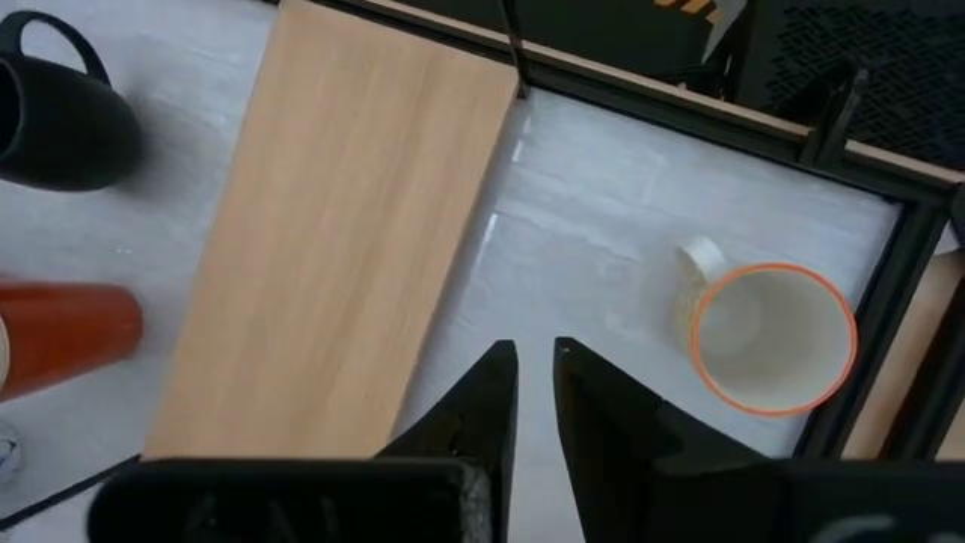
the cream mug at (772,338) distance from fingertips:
29 cm
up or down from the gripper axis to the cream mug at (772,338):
down
